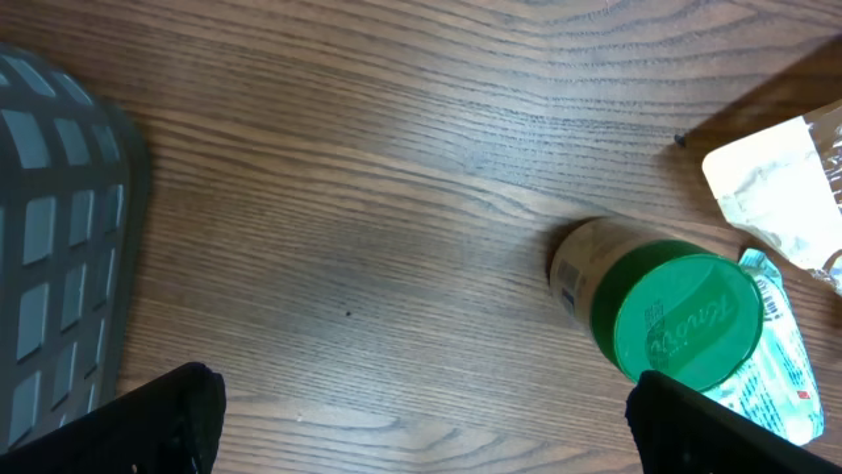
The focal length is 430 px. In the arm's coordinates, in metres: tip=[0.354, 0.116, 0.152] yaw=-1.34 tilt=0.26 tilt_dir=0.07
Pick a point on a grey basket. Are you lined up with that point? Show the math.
Grey basket: pixel (74, 159)
Where the gripper would land: (409, 242)
Gap right in the picture ≈ -0.126 m
Gap up in the picture ≈ 0.048 m
Picture right, in the arm's axes = (cos(yaw), sin(yaw)) = (cos(-1.34), sin(-1.34)) = (0.229, -0.973)
Picture up, in the arm's axes = (-sin(yaw), cos(yaw)) = (0.973, 0.229)
Move = gap right × picture right + gap up × picture up = -0.126 × (0.229, -0.973) + 0.048 × (0.973, 0.229) = (0.018, 0.134) m
Goal = tip + move = (0.354, 0.116) + (0.018, 0.134) = (0.372, 0.250) m
Length of the move = √(0.018² + 0.134²) = 0.135 m
Lined up (within 0.02 m)? 0.135 ≥ 0.02, so no
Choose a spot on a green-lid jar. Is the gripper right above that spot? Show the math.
Green-lid jar: pixel (665, 302)
Where the gripper would land: (409, 242)
Gap right in the picture ≈ 0.106 m
Gap up in the picture ≈ -0.007 m
Picture right, in the arm's axes = (cos(yaw), sin(yaw)) = (cos(-1.34), sin(-1.34)) = (0.229, -0.973)
Picture up, in the arm's axes = (-sin(yaw), cos(yaw)) = (0.973, 0.229)
Move = gap right × picture right + gap up × picture up = 0.106 × (0.229, -0.973) + (-0.007) × (0.973, 0.229) = (0.017, -0.105) m
Goal = tip + move = (0.354, 0.116) + (0.017, -0.105) = (0.371, 0.011) m
Length of the move = √(0.017² + (-0.105)²) = 0.106 m
Lined up (within 0.02 m)? 0.106 ≥ 0.02, so no
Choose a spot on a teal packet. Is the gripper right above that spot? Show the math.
Teal packet: pixel (770, 390)
Where the gripper would land: (409, 242)
Gap right in the picture ≈ 0.213 m
Gap up in the picture ≈ -0.083 m
Picture right, in the arm's axes = (cos(yaw), sin(yaw)) = (cos(-1.34), sin(-1.34)) = (0.229, -0.973)
Picture up, in the arm's axes = (-sin(yaw), cos(yaw)) = (0.973, 0.229)
Move = gap right × picture right + gap up × picture up = 0.213 × (0.229, -0.973) + (-0.083) × (0.973, 0.229) = (-0.032, -0.226) m
Goal = tip + move = (0.354, 0.116) + (-0.032, -0.226) = (0.322, -0.110) m
Length of the move = √((-0.032)² + (-0.226)²) = 0.228 m
Lined up (within 0.02 m)? 0.228 ≥ 0.02, so no
